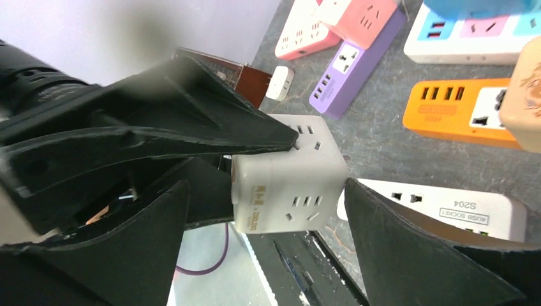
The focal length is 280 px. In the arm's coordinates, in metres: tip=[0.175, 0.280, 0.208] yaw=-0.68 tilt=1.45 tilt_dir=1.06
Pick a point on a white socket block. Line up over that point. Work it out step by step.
White socket block: at (282, 76)
Spot straight below the gripper: (267, 185)
Offset right in the image ≈ -0.192 m (measured in the arm's xy plane; from this camera angle, the point appears right of the landing spot)
Offset up in the image ≈ 0.320 m
Image right, in the arm's axes = (cos(yaw), sin(yaw)) = (cos(-0.68), sin(-0.68)) = (0.778, -0.629)
Image up, in the arm's axes = (-sin(yaw), cos(yaw)) = (0.629, 0.778)
Move = offset right · image right + offset up · image up = -0.192 · (0.778, -0.629) + 0.320 · (0.629, 0.778) = (0.052, 0.370) m
Goal = tip + move = (0.175, 0.280) + (0.052, 0.370) = (0.227, 0.650) m
Distance to move = √(0.052² + 0.370²) = 0.374 m
Already lined up (within 0.02 m)? 0.374 ≥ 0.02, so no
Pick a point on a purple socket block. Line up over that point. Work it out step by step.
Purple socket block: at (333, 95)
Spot straight below the gripper: (267, 185)
Offset right in the image ≈ -0.074 m (measured in the arm's xy plane; from this camera angle, the point appears right of the landing spot)
Offset up in the image ≈ 0.188 m
Image right, in the arm's axes = (cos(yaw), sin(yaw)) = (cos(-0.68), sin(-0.68)) = (0.778, -0.629)
Image up, in the arm's axes = (-sin(yaw), cos(yaw)) = (0.629, 0.778)
Move = offset right · image right + offset up · image up = -0.074 · (0.778, -0.629) + 0.188 · (0.629, 0.778) = (0.061, 0.193) m
Goal = tip + move = (0.175, 0.280) + (0.061, 0.193) = (0.236, 0.473) m
Distance to move = √(0.061² + 0.193²) = 0.202 m
Already lined up (within 0.02 m)? 0.202 ≥ 0.02, so no
